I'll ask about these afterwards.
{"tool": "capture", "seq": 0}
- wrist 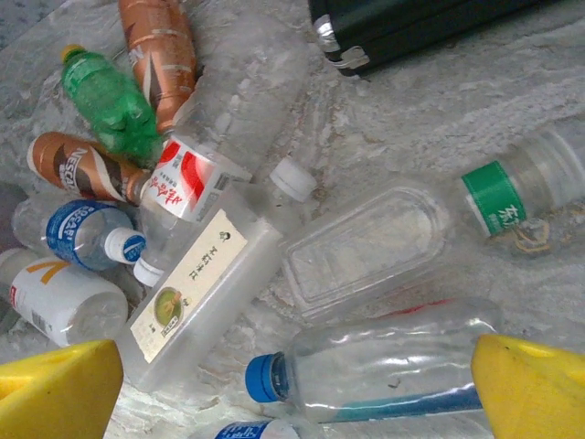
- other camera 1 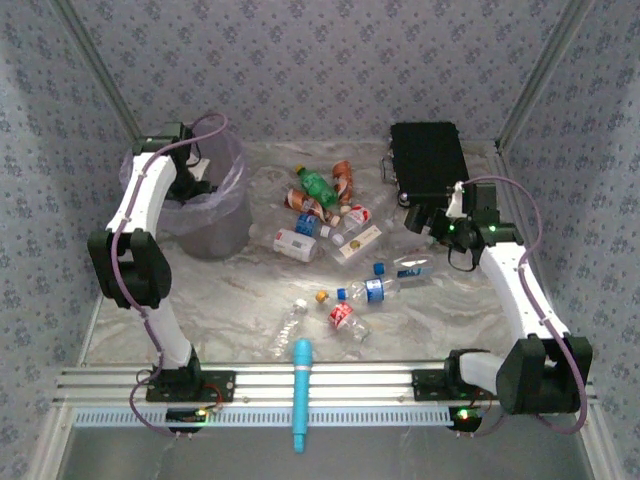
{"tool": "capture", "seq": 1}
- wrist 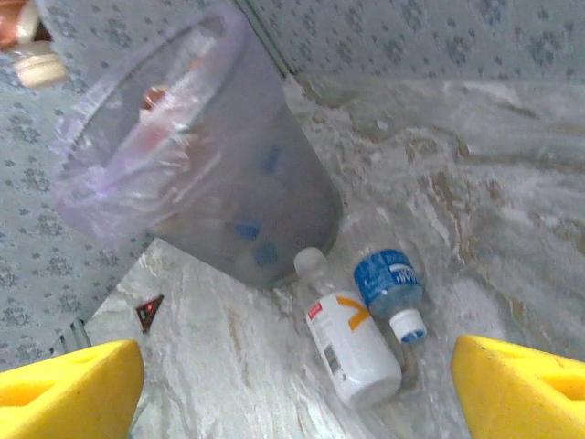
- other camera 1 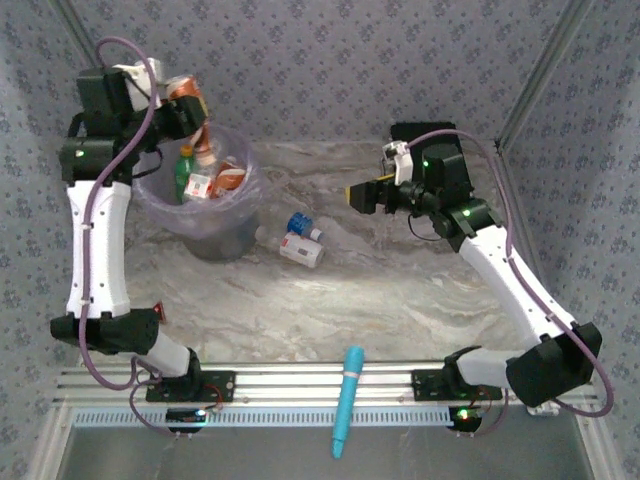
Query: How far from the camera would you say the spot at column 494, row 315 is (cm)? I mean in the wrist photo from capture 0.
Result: 17.1cm
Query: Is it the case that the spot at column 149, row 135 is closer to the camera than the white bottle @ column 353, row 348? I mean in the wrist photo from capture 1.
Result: Yes
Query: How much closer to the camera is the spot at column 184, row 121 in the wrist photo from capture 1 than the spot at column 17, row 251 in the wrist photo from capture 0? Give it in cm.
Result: 12.8cm
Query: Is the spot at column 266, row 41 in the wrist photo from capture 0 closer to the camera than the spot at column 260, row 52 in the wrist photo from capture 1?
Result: Yes
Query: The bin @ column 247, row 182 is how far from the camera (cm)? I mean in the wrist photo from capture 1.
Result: 38.2cm
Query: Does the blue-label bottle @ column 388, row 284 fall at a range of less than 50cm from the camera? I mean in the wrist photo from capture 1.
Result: Yes
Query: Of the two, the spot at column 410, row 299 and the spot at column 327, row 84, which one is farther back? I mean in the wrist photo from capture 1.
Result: The spot at column 327, row 84
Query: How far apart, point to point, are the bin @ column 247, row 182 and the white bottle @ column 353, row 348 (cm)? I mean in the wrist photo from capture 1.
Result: 19.9cm
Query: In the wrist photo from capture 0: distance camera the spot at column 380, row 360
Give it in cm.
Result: 18.8cm
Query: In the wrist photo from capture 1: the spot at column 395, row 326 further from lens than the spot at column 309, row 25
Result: No
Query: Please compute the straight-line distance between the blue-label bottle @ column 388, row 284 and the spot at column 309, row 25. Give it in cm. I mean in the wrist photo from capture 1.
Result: 56.7cm
